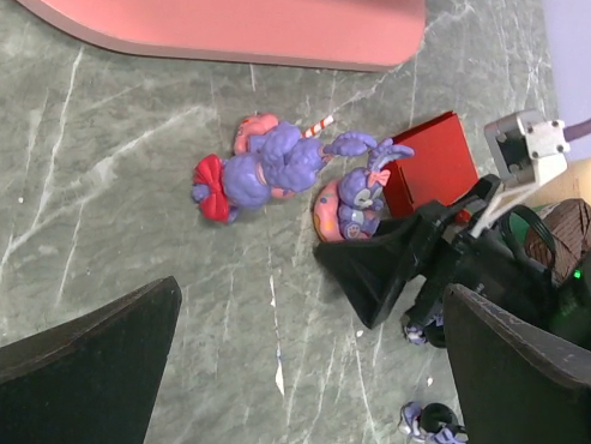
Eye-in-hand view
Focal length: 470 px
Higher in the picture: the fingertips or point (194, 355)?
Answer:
In the picture, the fingertips appear higher than point (194, 355).
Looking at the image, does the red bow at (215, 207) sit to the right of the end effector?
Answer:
no
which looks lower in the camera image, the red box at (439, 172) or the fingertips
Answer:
In the camera image, the fingertips appear lower than the red box at (439, 172).
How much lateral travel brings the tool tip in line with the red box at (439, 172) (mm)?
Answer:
Measured left/right from the fingertips, the red box at (439, 172) sits 113 mm to the right.
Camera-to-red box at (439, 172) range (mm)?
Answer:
Looking through the camera, the red box at (439, 172) is about 462 mm away.
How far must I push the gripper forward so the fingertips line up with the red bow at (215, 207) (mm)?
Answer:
Along the tool axis, the red bow at (215, 207) sits beyond the tool tip by 123 mm.
